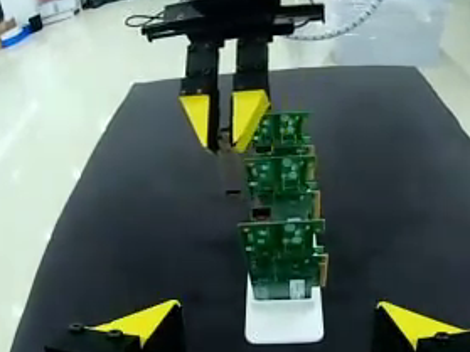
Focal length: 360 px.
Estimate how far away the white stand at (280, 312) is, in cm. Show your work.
Actual size ≈ 8.0 cm
Edges: (247, 311), (323, 314)
Size in pixels = √((323 - 247)² + (314 - 311)²) = 76 px
Depth = focal length × actual size / size in pixels = 360 × 8.0 / 76 = 37.9 cm
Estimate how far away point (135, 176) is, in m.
0.54
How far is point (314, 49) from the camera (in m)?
2.79
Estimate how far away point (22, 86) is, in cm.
290.8
